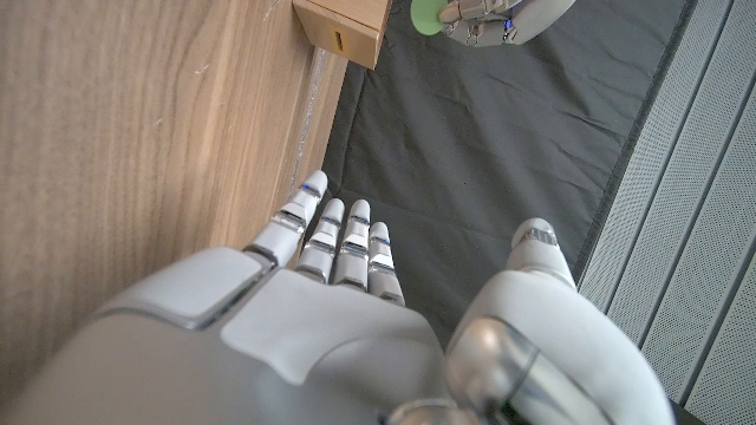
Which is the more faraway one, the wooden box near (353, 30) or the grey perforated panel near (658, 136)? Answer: The grey perforated panel
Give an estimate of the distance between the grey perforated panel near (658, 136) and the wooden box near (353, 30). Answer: 1807 millimetres
